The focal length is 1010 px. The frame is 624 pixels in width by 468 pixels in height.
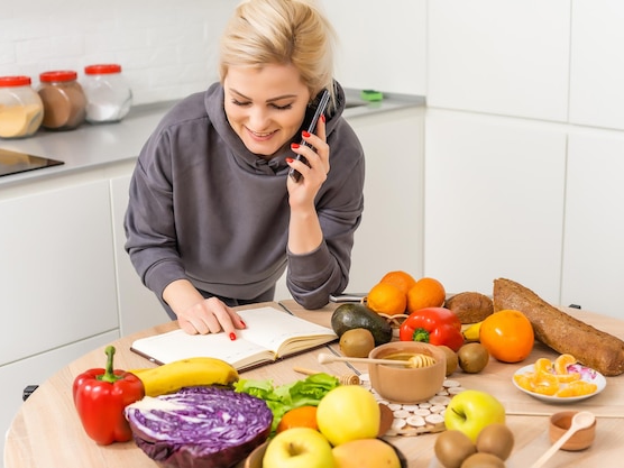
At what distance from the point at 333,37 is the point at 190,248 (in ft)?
1.78

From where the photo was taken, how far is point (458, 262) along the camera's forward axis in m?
3.30

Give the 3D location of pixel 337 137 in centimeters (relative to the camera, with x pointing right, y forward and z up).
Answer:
(5, 209, 20)

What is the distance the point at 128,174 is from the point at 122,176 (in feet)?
0.08

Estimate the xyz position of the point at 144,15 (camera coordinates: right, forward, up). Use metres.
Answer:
(-0.54, 3.27, 0.71)

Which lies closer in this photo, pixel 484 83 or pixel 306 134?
pixel 306 134

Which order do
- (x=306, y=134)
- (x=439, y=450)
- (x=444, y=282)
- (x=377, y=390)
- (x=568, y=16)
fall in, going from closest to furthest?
(x=439, y=450) < (x=377, y=390) < (x=306, y=134) < (x=568, y=16) < (x=444, y=282)

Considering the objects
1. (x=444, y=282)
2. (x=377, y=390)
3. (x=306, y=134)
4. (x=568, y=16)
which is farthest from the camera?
(x=444, y=282)

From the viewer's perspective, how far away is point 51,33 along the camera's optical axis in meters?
3.06

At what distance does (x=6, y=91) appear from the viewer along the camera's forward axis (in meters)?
2.88

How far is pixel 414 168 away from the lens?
3.31 meters

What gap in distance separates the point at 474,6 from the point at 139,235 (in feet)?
4.89

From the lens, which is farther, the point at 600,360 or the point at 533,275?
the point at 533,275

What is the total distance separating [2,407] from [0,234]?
1.45 ft

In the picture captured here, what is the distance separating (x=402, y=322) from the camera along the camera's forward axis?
179 cm

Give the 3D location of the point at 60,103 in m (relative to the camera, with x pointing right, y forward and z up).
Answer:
(-0.74, 2.97, 0.38)

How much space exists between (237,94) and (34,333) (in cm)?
101

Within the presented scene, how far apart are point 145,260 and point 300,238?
12.5 inches

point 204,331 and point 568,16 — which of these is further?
point 568,16

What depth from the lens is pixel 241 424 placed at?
1307 millimetres

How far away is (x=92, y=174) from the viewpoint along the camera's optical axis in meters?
2.55

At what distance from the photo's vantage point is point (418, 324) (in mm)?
1656

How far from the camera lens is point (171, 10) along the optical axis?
3.34 metres
